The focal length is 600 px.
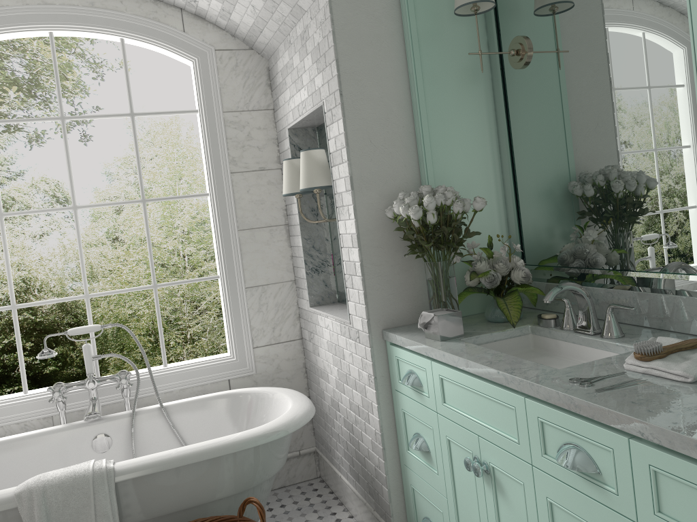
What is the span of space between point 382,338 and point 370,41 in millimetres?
1391

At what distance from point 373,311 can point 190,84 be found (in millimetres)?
6818

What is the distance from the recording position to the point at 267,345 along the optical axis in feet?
12.6

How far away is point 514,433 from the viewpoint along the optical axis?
6.29 feet

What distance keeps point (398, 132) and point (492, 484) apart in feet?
5.17

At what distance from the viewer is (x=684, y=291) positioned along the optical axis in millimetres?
2080

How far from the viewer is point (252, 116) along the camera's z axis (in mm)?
3834

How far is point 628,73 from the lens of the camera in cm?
220

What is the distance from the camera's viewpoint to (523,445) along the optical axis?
1868mm

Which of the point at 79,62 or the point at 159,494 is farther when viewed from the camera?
the point at 79,62

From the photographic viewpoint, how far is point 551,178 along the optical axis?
8.74 ft

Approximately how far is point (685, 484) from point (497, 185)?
6.02 feet

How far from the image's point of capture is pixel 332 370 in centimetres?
339

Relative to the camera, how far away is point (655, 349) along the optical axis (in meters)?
1.75

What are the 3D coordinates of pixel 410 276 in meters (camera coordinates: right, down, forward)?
(0.30, 0.19, 2.87)

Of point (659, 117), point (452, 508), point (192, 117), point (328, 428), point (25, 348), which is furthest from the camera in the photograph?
point (192, 117)

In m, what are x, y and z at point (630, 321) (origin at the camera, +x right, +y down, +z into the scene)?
(1.09, 0.33, 2.32)

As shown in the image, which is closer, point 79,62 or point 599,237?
point 599,237

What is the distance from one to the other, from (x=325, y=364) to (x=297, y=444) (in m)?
0.76

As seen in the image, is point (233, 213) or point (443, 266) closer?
point (443, 266)

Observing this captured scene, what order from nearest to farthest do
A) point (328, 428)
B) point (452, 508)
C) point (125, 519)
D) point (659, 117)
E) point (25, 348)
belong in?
point (659, 117)
point (452, 508)
point (125, 519)
point (328, 428)
point (25, 348)

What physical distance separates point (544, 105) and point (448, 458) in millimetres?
1546

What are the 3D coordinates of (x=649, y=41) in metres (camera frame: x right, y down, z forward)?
(1.05, -0.68, 2.10)
